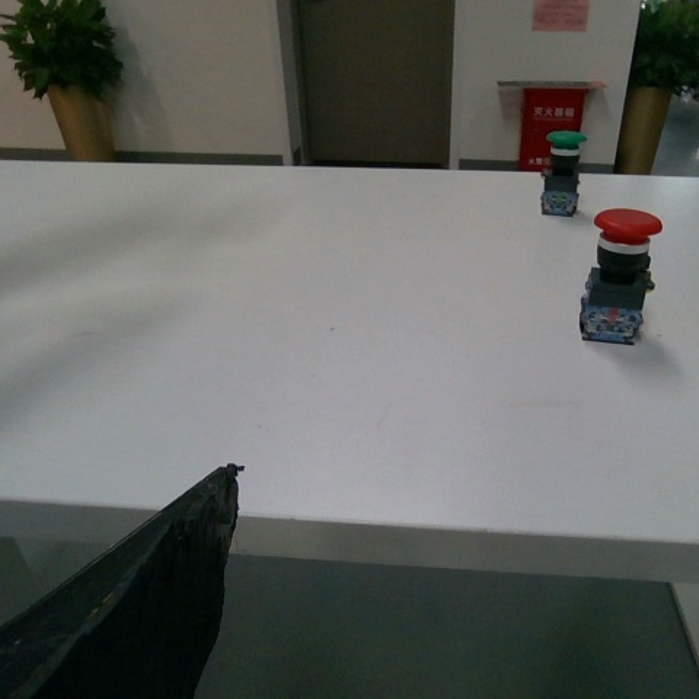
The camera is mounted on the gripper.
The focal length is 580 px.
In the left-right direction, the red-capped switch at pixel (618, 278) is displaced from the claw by 109 mm to the right.
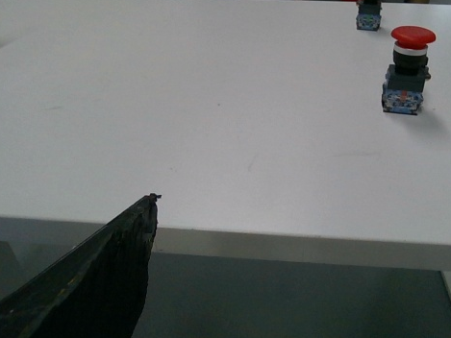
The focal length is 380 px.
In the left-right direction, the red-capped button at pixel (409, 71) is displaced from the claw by 110 mm to the right.
